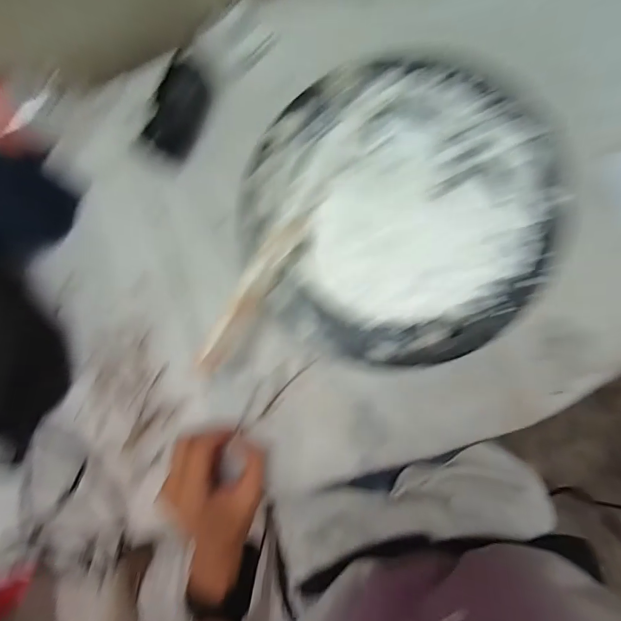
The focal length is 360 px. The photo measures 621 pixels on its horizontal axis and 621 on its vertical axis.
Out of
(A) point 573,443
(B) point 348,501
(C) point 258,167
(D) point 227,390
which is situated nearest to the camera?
(C) point 258,167

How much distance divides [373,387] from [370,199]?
0.181m

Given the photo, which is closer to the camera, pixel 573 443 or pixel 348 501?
pixel 348 501

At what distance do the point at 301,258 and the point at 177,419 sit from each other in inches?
8.80

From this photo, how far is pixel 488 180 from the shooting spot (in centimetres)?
31.5

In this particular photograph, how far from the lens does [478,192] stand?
317 millimetres

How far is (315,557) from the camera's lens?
42.3 centimetres

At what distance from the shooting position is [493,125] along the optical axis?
31.1cm

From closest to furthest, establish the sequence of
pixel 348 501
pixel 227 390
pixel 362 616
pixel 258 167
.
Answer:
pixel 362 616 → pixel 258 167 → pixel 227 390 → pixel 348 501

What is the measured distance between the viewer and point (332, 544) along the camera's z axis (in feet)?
1.367

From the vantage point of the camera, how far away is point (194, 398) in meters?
0.390

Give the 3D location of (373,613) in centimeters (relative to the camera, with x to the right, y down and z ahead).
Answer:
(4.8, 23.1, 27.8)

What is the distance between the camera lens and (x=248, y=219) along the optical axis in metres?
0.344

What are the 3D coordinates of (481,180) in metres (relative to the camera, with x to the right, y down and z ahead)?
(0.149, -0.114, 0.317)

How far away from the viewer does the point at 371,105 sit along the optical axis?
32.4cm

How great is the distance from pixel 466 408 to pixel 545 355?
0.087 m

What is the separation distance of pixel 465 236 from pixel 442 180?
0.178 feet

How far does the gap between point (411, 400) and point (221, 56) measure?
1.304 feet

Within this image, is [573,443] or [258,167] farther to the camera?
[573,443]

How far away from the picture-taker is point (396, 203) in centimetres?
32.8

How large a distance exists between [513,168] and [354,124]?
141 mm

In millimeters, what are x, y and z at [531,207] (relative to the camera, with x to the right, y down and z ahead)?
(184, -85, 302)

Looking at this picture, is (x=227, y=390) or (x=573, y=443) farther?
(x=573, y=443)
